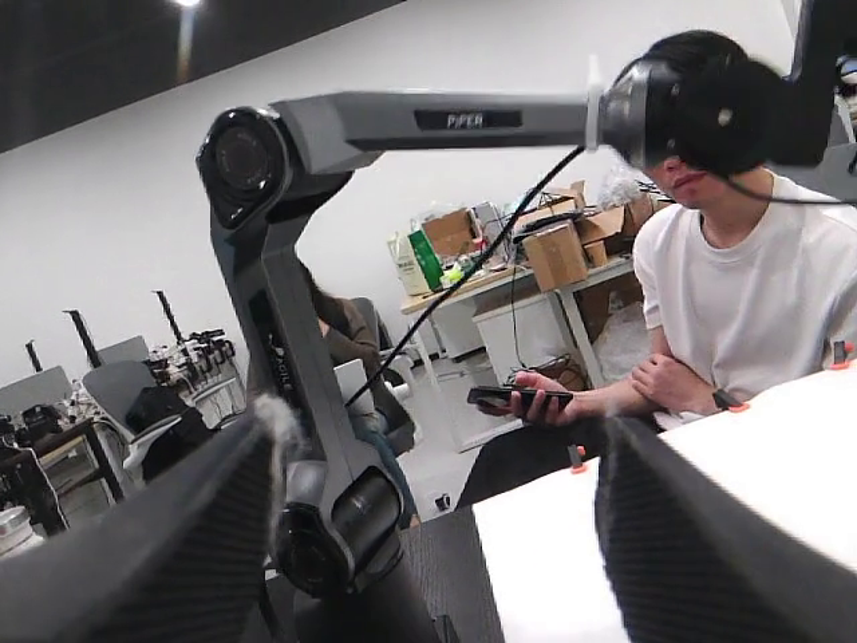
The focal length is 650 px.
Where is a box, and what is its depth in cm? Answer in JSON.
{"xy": [555, 251], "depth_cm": 226.9}
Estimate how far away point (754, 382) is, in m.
0.960
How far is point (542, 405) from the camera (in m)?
1.106
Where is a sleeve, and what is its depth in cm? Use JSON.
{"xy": [644, 251], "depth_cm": 110.0}
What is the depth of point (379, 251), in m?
4.072
